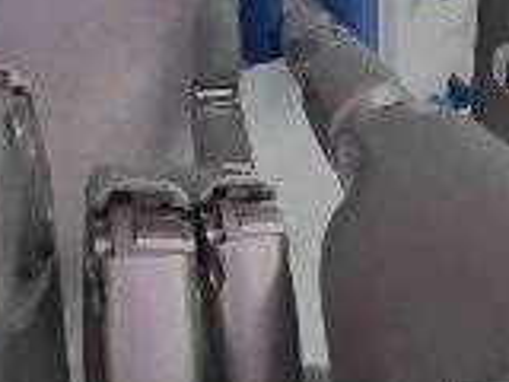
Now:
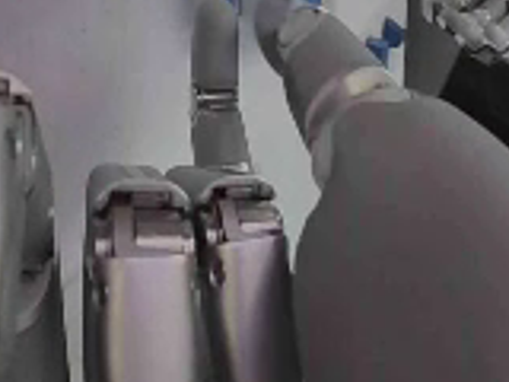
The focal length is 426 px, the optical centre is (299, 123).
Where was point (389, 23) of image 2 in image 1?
[456, 82]
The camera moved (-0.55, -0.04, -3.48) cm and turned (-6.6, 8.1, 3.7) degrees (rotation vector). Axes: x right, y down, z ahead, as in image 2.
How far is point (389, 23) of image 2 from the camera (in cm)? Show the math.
Match in image 1: (456, 82)
Lens distortion: too large to triangulate
Depth by eye ≈ 34.7 cm
